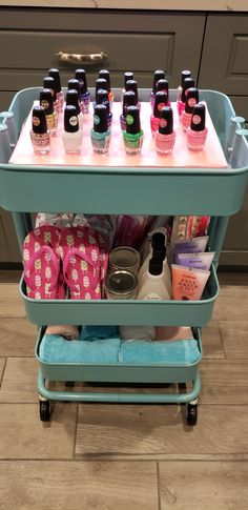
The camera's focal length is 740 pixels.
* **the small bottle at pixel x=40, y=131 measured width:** 0.1 ft.
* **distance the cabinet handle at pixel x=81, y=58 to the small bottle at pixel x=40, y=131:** 1.4 ft.
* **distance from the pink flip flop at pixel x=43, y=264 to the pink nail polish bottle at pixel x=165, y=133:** 1.2 ft.
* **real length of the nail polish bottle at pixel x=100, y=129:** 0.3 ft.
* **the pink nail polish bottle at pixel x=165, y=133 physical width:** 0.1 ft.
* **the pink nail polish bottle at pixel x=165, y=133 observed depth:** 4.1 ft.
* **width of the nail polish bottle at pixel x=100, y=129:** 0.1 ft.
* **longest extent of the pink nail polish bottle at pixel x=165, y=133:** 0.3 ft.
